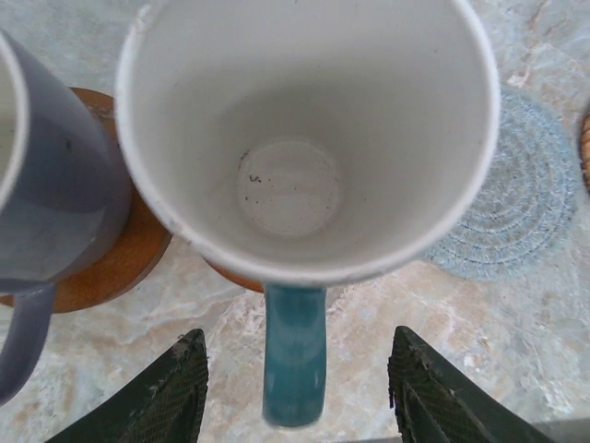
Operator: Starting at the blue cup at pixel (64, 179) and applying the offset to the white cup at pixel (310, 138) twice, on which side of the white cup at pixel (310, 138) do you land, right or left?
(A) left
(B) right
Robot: B
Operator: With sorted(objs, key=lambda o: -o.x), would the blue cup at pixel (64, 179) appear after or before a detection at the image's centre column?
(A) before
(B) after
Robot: B
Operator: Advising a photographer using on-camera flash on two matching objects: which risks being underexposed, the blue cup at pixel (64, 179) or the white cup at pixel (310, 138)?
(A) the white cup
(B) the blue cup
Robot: A
